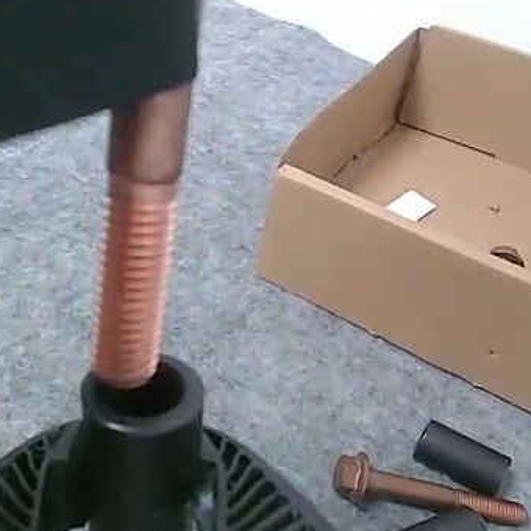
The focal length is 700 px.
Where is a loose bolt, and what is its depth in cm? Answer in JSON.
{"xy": [427, 489], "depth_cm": 27.8}
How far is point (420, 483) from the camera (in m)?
0.279
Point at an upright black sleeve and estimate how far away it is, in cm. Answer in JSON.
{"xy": [142, 466], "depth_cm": 10.7}
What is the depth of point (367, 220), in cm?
30.3
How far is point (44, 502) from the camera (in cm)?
10.5
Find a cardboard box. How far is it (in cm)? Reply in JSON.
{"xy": [416, 277], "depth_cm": 30.7}
